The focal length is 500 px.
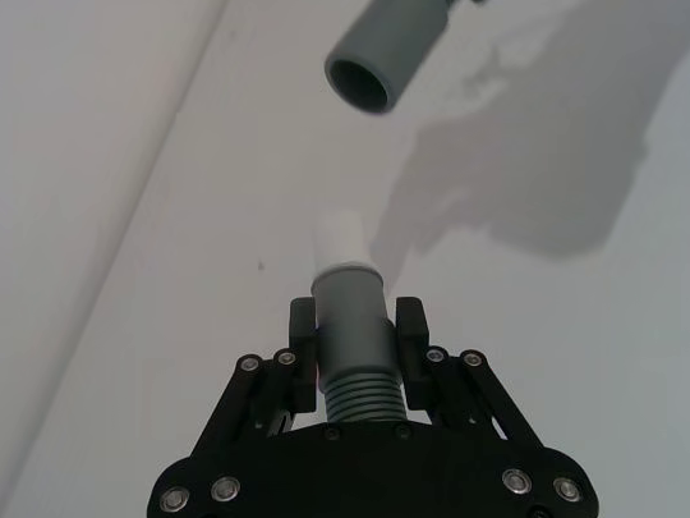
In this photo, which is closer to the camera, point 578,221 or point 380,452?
point 380,452

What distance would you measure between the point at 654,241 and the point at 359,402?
0.180 metres

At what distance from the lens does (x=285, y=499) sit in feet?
0.306

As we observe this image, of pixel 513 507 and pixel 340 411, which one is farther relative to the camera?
pixel 340 411

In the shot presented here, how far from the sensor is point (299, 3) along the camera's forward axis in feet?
1.558

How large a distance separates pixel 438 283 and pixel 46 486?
25.3 centimetres

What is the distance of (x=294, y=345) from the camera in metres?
0.150

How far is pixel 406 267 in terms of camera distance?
277 mm

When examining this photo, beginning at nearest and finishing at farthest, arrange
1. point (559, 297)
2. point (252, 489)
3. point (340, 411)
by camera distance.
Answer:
point (252, 489) < point (340, 411) < point (559, 297)

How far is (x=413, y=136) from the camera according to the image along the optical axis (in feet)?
1.086

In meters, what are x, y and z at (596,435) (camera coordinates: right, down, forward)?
(0.102, 0.072, 0.204)

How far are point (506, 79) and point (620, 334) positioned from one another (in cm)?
18.4

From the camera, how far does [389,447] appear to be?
10.4 centimetres

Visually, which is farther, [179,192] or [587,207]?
[179,192]

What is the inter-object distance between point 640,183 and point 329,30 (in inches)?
11.31

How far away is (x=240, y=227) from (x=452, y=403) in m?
0.239

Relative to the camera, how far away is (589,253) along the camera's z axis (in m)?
0.246

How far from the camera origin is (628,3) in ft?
1.060

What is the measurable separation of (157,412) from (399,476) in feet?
0.737

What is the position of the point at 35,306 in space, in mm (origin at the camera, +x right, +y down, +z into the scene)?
(-235, 36, 375)

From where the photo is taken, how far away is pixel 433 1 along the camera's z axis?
15.2 centimetres

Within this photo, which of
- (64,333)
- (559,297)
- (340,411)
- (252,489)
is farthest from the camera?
(64,333)

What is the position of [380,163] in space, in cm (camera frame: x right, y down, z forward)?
(2.3, -6.2, 32.8)
